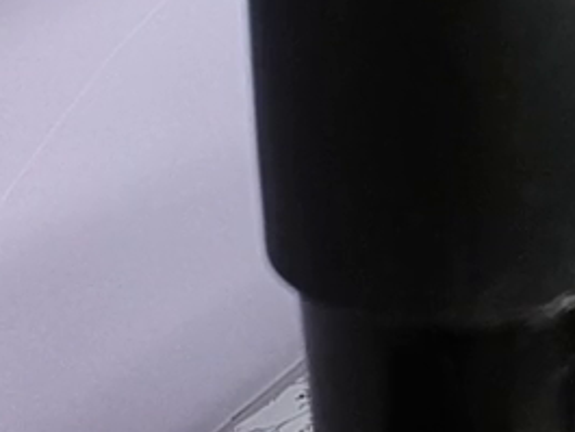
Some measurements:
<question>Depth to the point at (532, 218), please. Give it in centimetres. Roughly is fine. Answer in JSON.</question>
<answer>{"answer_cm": 4}</answer>
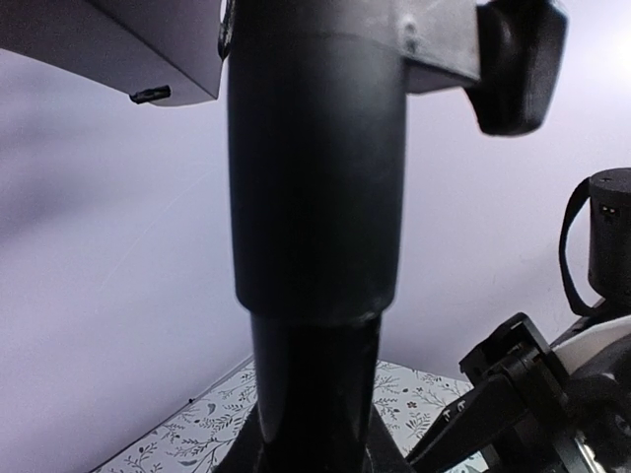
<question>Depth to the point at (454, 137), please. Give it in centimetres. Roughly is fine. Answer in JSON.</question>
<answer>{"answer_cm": 52}</answer>
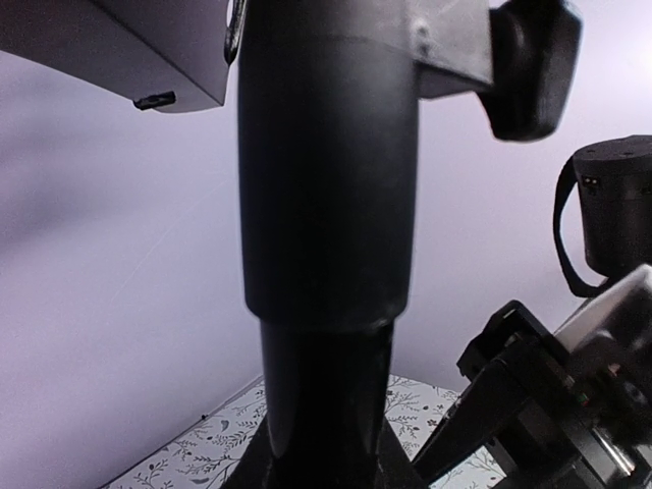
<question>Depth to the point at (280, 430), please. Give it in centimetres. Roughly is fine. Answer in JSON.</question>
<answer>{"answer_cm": 5}</answer>
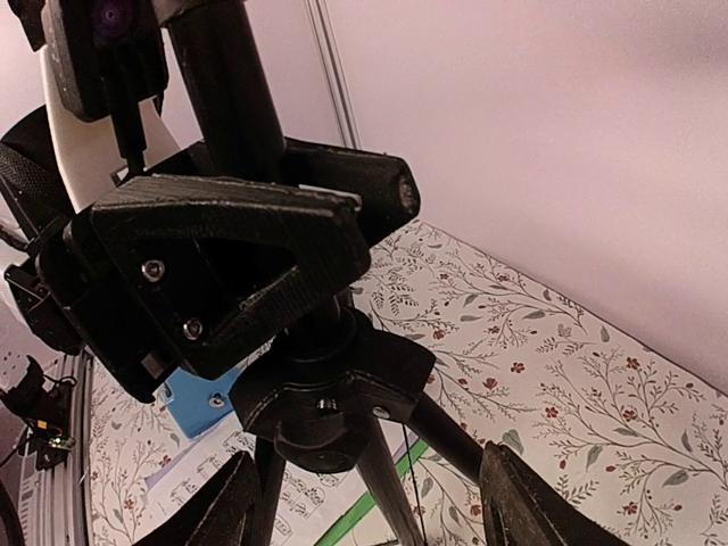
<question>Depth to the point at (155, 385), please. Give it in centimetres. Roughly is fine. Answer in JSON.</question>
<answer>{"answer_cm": 12}</answer>
